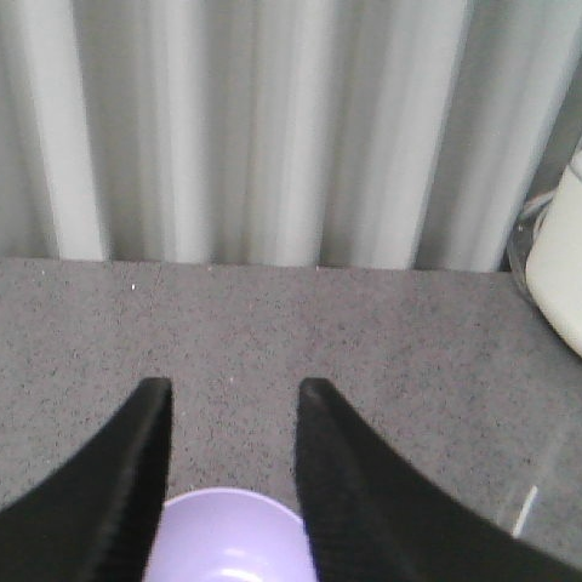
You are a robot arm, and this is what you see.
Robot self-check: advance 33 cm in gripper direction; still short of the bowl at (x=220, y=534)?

No.

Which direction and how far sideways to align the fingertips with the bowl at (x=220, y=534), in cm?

Left 0.8 cm.

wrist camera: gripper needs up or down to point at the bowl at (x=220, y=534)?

Down.

